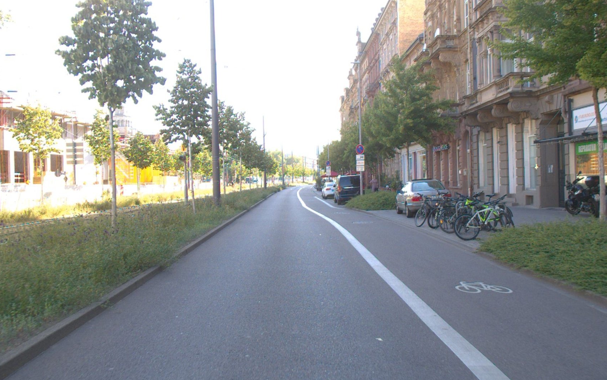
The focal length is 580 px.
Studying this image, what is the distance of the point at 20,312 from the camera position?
6.01 meters

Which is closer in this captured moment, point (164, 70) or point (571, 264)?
point (571, 264)

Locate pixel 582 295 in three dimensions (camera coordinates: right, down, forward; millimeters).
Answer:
(3886, 1398, 8096)

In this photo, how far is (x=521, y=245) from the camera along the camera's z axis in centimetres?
1075

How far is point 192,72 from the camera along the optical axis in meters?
21.8

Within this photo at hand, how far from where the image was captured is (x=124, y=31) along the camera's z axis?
11.3 m

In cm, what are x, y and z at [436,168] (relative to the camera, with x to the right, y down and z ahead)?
(998, -150, 4335)

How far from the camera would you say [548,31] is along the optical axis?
482 inches

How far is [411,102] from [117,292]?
25.1m

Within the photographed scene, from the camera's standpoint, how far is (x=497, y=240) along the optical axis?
39.2ft

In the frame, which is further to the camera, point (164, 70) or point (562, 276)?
point (164, 70)

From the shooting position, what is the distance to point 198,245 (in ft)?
44.6

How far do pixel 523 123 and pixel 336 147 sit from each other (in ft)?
117

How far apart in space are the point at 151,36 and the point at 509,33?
749 cm

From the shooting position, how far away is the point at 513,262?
10522 mm

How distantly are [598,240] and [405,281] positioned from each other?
3.20 m

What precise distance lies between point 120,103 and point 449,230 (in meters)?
10.3

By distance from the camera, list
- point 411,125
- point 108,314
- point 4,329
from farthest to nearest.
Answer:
point 411,125 → point 108,314 → point 4,329

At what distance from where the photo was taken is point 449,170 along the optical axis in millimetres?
40948

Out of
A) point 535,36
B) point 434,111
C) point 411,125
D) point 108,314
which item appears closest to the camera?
point 108,314

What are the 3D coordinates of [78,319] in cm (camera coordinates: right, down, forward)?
(-239, 131, 617)

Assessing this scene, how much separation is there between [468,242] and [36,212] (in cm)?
2127

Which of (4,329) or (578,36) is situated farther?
(578,36)
